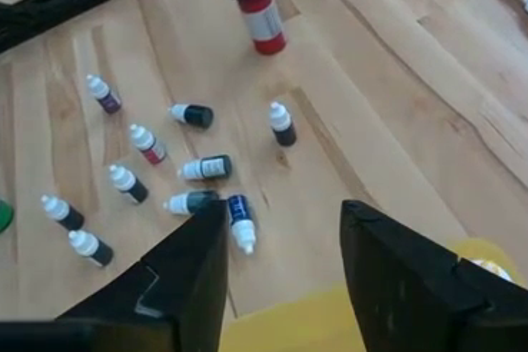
Operator: in gripper-cam coordinates, is the red-topped bottle an up move or a down move?
Robot: Move the hand up.
Operator: What is the projected distance from the fingertips to the red-topped bottle along the approach direction? Roughly is fine.
Robot: Roughly 36 centimeters.
